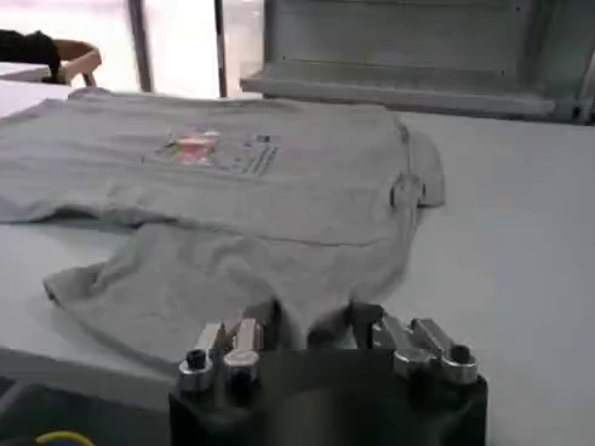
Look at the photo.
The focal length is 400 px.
Input: Camera-to-pixel (183, 24) range?
Options: 181.0 centimeters | 93.1 centimeters
Output: 181.0 centimeters
Input: Camera-to-pixel (504, 59) range?
Options: 509.0 centimeters | 72.4 centimeters | 138.7 centimeters | 265.7 centimeters
Output: 138.7 centimeters
Input: Camera-to-pixel (301, 256) range?
Options: 27.3 centimeters | 8.3 centimeters | 15.0 centimeters
Output: 27.3 centimeters
